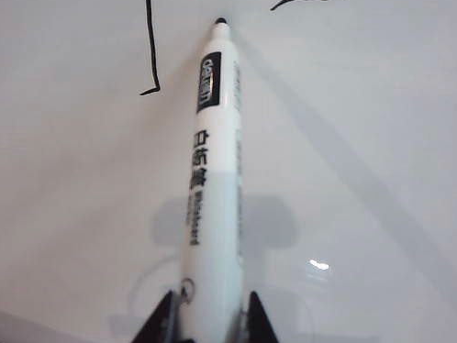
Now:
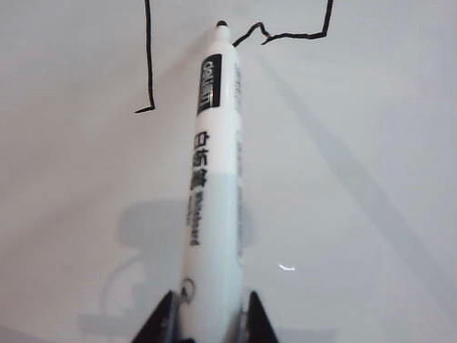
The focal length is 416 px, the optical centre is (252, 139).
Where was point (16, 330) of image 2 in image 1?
[51, 330]
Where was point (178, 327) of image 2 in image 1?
on the gripper
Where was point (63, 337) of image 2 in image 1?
[97, 337]
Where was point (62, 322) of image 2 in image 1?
[95, 322]
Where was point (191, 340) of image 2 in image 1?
on the gripper
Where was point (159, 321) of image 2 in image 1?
on the gripper
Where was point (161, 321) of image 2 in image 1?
on the gripper
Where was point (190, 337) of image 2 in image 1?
on the gripper
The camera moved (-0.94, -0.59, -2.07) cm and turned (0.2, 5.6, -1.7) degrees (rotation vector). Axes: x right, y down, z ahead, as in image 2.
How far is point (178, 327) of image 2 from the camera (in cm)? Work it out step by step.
In image 1: it moves with the camera, so can't triangulate
Estimated depth: about 8.6 cm
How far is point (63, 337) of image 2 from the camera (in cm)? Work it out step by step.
In image 1: (97, 337)
Lens distortion: small
Corrected for the turn = (97, 337) rotated by (-0.2, -5.6, 1.7) degrees = (42, 342)
Shift in x = 42 - 63 = -21 px
Pixels from centre = 42 - 252 = -210 px
Depth = (focal length * move right - pixels from centre * move ahead) / shift = (416 * (-0.94) - (-210) * (-2.07)) / (-21) = (-391.04 - 434.7) / (-21) = -825.74 / (-21) = 39.3 cm
